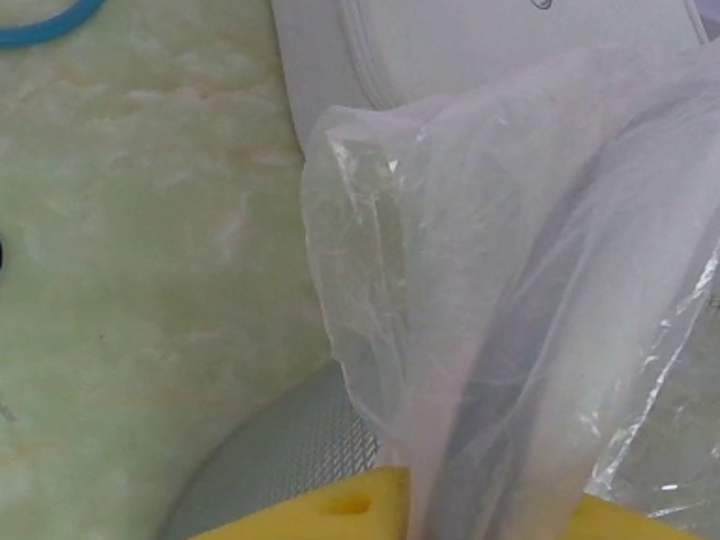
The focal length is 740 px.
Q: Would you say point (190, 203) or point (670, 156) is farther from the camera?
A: That would be point (190, 203).
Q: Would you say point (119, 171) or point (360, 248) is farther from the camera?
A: That would be point (119, 171).
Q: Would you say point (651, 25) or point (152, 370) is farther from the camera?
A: That would be point (651, 25).
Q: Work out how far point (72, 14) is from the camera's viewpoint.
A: I'd estimate 14.5 in.
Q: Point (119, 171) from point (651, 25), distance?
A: Straight line: 12.5 in.
